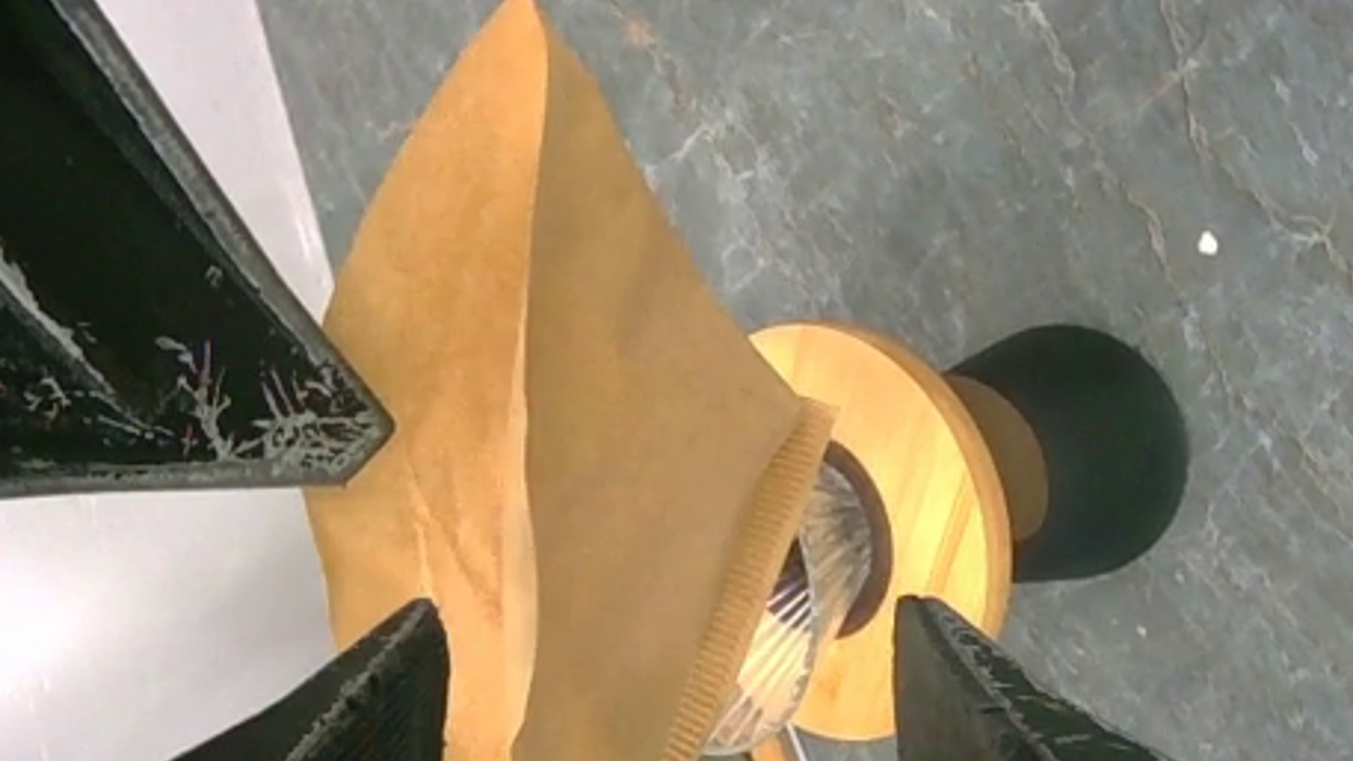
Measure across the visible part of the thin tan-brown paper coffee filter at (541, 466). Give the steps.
Physical size: about 7.2 cm
Edge pixels: (331, 613), (737, 330)
Size in pixels = sqrt((737 - 331)^2 + (613 - 330)^2) = 495 px
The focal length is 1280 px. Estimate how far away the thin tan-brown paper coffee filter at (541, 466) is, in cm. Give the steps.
Distance from the camera = focal length * physical size / size in pixels = 1280 * 7.2 / 495 = 18.6 cm
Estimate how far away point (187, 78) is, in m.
0.823
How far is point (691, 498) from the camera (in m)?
0.176
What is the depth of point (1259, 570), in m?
0.418
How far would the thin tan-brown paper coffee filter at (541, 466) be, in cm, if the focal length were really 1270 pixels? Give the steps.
Distance from the camera = focal length * physical size / size in pixels = 1270 * 7.2 / 495 = 18.5 cm
